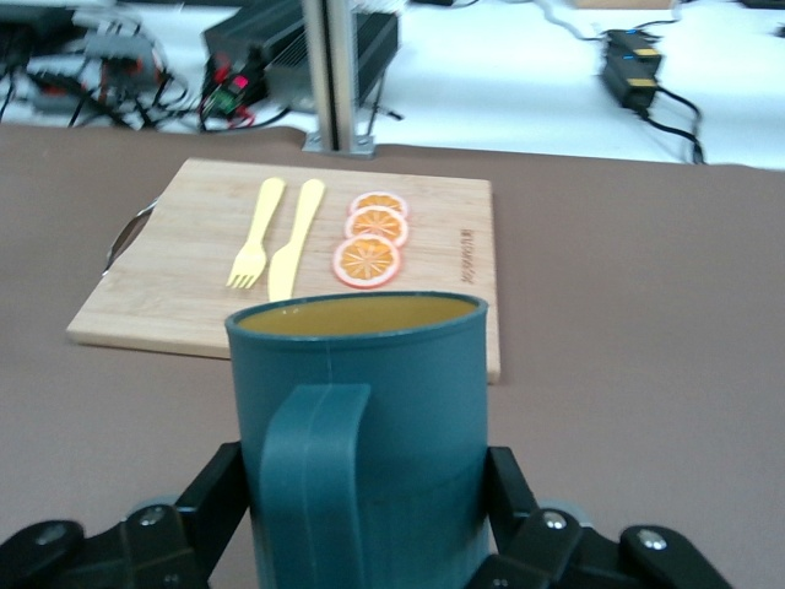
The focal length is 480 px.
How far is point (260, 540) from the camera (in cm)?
13.6
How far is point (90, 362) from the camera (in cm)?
36.1
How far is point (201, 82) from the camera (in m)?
0.690
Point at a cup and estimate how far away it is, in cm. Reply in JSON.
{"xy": [361, 392], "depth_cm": 10.6}
